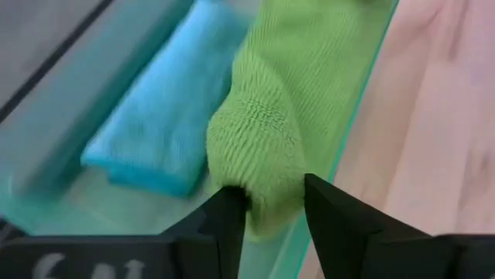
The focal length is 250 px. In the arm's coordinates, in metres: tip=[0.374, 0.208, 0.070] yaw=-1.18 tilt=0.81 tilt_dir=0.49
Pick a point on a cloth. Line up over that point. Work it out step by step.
Cloth: pixel (147, 146)
Spot straight below the gripper: (272, 185)
Gap right in the image ≈ -0.077 m
Gap up in the image ≈ 0.035 m
Image right, in the arm's axes = (cos(yaw), sin(yaw)) = (cos(-1.18), sin(-1.18)) = (0.381, -0.925)
Image up, in the arm's axes = (-sin(yaw), cos(yaw)) = (0.925, 0.381)
Move = gap right * image right + gap up * image up = -0.077 * (0.381, -0.925) + 0.035 * (0.925, 0.381) = (0.003, 0.085) m
New position = tip + move = (0.374, 0.208) + (0.003, 0.085) = (0.377, 0.293) m
Distance to move = sqrt(0.003^2 + 0.085^2) = 0.085 m
Lined up already (within 0.02 m)? 0.085 >= 0.02, so no
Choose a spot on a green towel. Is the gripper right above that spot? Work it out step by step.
Green towel: pixel (303, 63)
Spot straight below the gripper: (272, 185)
Gap right in the image ≈ 0.020 m
Gap up in the image ≈ 0.072 m
Image right, in the arm's axes = (cos(yaw), sin(yaw)) = (cos(-1.18), sin(-1.18)) = (0.381, -0.925)
Image up, in the arm's axes = (-sin(yaw), cos(yaw)) = (0.925, 0.381)
Move = gap right * image right + gap up * image up = 0.020 * (0.381, -0.925) + 0.072 * (0.925, 0.381) = (0.074, 0.009) m
New position = tip + move = (0.374, 0.208) + (0.074, 0.009) = (0.448, 0.217) m
Distance to move = sqrt(0.074^2 + 0.009^2) = 0.075 m
Lined up (within 0.02 m)? 0.075 >= 0.02, so no
